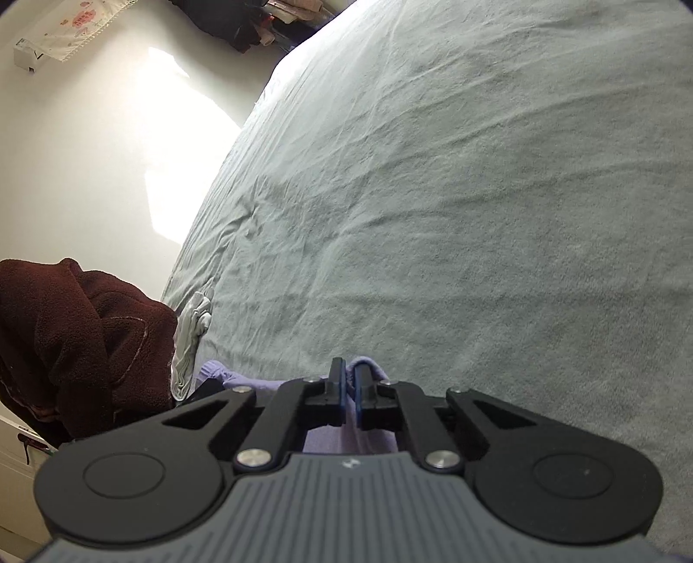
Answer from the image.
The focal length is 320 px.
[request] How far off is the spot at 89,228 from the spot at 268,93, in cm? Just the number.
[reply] 119
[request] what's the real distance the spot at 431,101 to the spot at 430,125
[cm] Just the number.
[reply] 4
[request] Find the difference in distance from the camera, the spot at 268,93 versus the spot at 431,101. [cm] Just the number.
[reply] 96
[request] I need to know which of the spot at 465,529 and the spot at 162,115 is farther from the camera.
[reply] spot at 162,115
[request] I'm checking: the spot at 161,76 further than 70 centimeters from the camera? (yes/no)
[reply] yes
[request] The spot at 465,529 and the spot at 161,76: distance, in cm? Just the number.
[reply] 243
